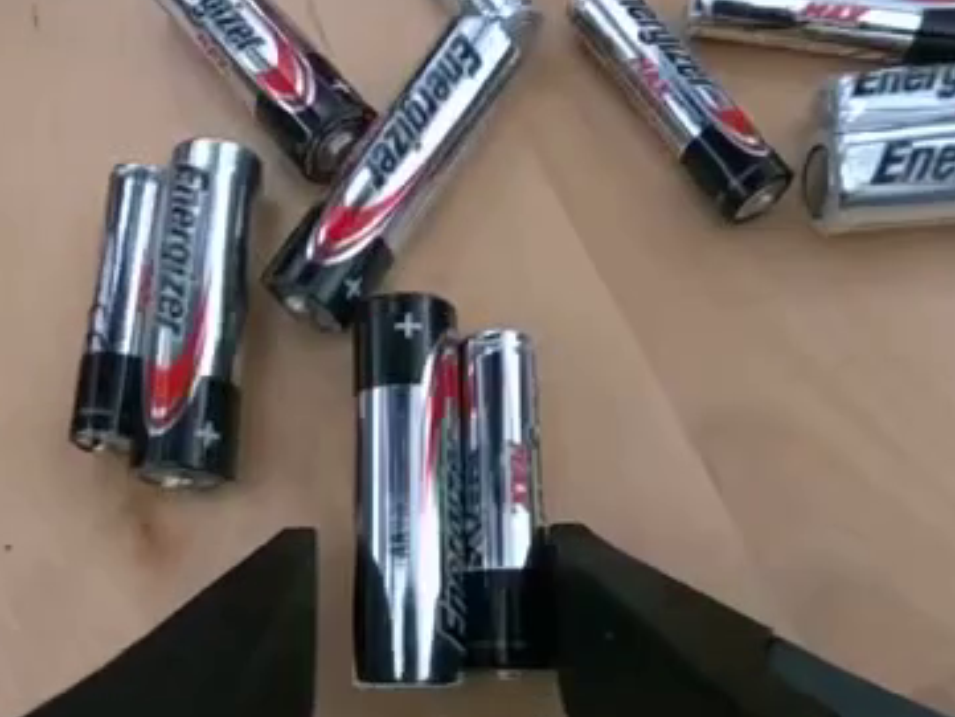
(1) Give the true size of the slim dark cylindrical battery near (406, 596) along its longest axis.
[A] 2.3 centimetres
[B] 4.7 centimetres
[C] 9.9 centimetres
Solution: [B] 4.7 centimetres
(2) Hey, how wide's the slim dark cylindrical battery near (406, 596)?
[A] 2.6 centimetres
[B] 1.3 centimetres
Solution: [B] 1.3 centimetres
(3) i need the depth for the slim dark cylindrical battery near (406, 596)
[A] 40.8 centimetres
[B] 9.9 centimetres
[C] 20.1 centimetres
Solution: [B] 9.9 centimetres
